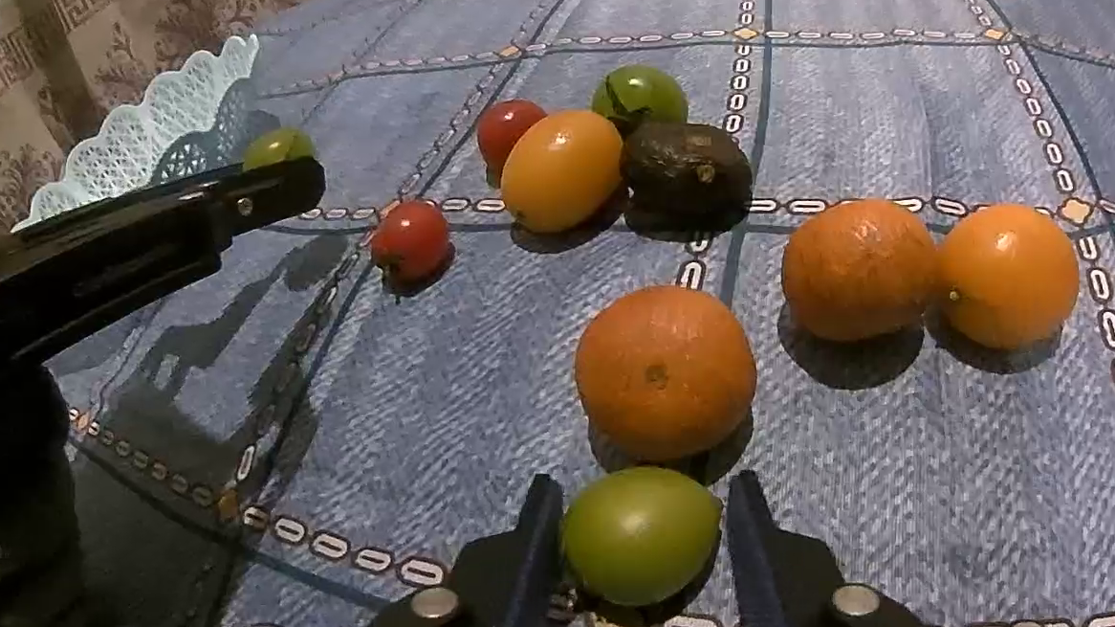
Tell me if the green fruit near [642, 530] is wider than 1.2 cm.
yep
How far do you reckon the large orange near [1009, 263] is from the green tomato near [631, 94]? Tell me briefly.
Around 13.3 cm, point to point.
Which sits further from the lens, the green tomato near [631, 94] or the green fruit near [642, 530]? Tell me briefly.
The more distant is the green tomato.
